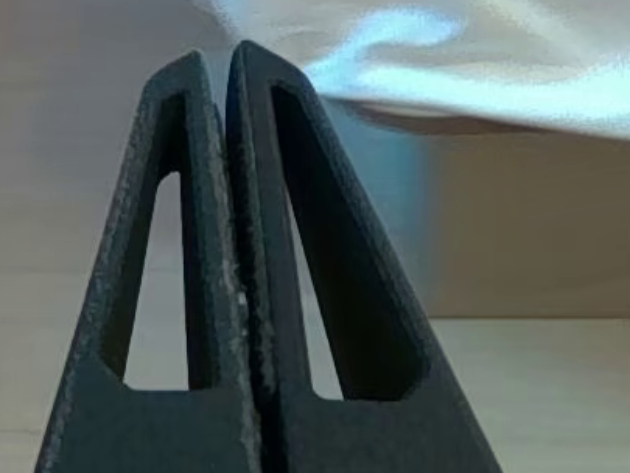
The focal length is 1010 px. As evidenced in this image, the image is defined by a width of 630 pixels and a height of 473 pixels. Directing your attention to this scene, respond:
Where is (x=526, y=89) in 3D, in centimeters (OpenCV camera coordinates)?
(14.1, -10.3, 73.4)

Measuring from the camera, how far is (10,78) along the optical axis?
1301 mm

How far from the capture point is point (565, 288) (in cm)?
98.4

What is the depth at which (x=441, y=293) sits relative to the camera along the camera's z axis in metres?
0.985

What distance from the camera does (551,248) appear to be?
94.3cm

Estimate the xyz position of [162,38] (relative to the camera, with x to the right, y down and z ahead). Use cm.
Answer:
(-21.0, -26.9, 135.4)

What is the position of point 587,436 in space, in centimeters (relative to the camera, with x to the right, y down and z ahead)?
(21.8, 16.3, 92.6)

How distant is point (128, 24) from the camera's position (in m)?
1.385

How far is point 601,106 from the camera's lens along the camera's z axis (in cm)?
73.2

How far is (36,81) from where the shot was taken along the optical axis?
1.294 metres

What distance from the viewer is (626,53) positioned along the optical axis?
0.733 m

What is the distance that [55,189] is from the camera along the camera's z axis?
1146 mm
